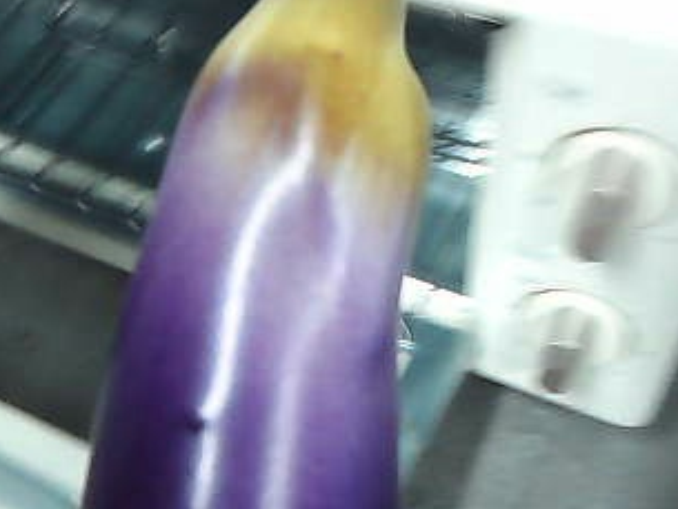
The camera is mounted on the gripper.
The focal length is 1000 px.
How far into the scene is the glossy purple eggplant at <247, 403>, counting from the camera? 91mm
Work out how far the surface at <521, 254> is from the camera's viewpoint. 340mm
Depth of the surface at <359, 58> from the viewer? 104mm
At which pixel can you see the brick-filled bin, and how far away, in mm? not in view
